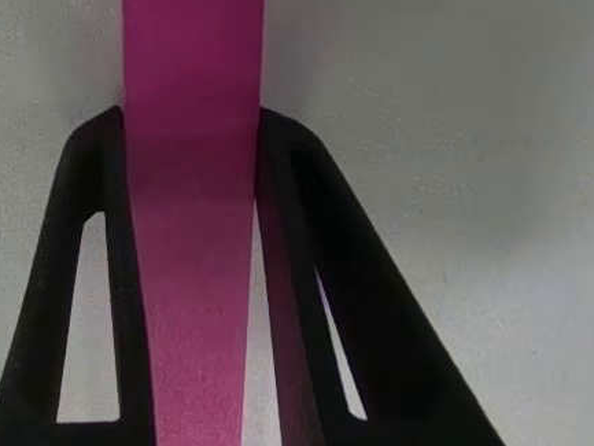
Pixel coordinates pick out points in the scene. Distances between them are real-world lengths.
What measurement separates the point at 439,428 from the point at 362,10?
0.185ft

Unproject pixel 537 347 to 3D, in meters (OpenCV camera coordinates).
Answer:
(0.036, 0.019, 0.147)

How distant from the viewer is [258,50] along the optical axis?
0.10m

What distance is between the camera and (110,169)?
104 millimetres

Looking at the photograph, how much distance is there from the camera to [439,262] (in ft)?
0.45

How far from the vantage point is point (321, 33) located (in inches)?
4.56

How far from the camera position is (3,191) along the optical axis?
0.12 meters

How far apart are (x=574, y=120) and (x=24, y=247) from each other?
0.08 meters

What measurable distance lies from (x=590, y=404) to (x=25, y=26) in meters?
0.11

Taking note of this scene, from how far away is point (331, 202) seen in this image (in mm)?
104

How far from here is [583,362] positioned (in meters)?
0.15

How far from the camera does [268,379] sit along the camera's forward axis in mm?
136

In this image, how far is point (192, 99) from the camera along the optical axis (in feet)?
0.35

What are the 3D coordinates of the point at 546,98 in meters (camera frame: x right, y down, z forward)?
(0.032, -0.017, 0.125)

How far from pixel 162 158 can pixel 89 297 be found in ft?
0.10

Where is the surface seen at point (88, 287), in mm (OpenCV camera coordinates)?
(-31, 10, 130)
